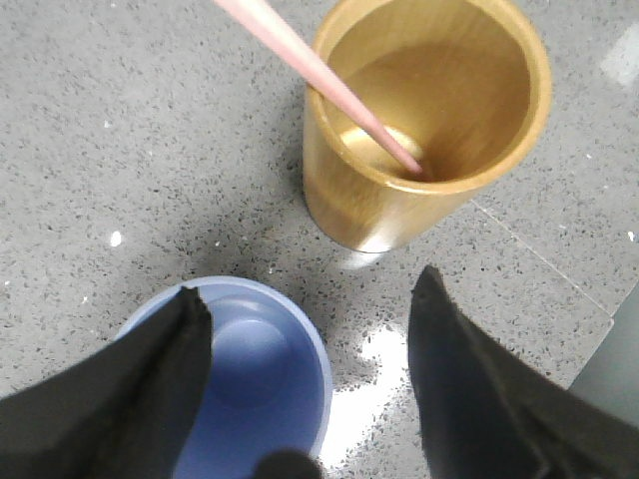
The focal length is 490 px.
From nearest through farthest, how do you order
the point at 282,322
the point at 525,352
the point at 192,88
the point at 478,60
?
the point at 478,60
the point at 282,322
the point at 525,352
the point at 192,88

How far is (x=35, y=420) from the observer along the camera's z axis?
0.07m

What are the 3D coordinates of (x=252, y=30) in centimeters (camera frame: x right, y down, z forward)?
(-1.7, -4.7, 12.3)

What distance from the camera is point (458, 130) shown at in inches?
9.16

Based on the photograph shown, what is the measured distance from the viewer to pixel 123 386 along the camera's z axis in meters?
0.07

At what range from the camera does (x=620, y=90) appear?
1.011 ft

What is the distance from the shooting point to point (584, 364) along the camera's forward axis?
273 mm

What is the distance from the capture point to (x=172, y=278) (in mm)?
274

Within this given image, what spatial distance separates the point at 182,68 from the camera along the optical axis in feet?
0.98

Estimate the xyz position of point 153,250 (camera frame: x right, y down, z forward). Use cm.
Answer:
(-9.4, 1.9, 27.7)

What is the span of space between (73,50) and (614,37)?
13.35 inches

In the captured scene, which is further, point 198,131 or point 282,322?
point 198,131

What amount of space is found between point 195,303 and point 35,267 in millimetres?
212

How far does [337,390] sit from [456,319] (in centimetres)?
18.7

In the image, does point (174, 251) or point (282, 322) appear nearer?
point (282, 322)

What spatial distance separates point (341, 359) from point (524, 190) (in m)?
0.15

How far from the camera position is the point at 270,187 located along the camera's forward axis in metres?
0.29

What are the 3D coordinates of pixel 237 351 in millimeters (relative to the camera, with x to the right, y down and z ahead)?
(-45, 73, 265)

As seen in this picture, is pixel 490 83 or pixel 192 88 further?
pixel 192 88

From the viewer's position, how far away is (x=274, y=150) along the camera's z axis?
11.46 inches

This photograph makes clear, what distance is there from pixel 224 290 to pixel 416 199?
9.3cm

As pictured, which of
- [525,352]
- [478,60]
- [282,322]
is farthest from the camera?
[525,352]

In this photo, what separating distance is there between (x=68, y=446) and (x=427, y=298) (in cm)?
7.5
